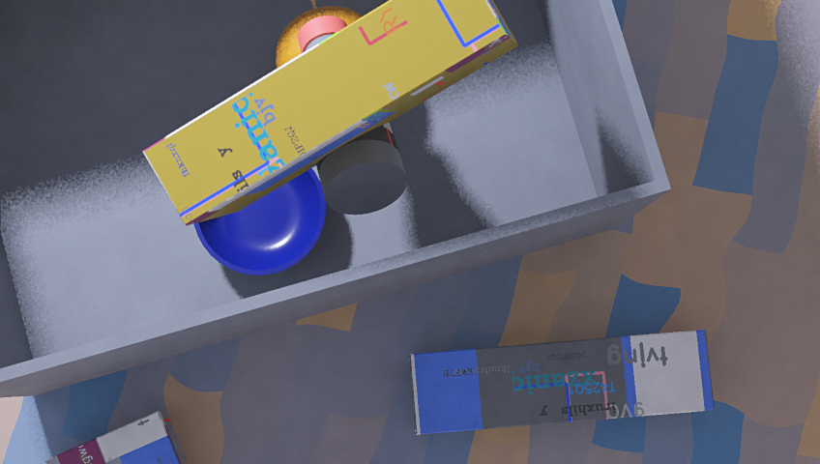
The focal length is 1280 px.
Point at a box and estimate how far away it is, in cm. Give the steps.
Location: (561, 382)
Edges: (413, 394), (709, 369)
Span in pixels = sqrt((709 - 413)**2 + (394 - 369)**2) = 297 px
Physical span ~ 17.7 cm
Depth = focal length * physical span / span in pixels = 1280 * 17.7 / 297 = 76.3 cm
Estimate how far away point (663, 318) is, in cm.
80.1
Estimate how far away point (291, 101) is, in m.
0.599
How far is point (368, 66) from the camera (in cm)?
59.2
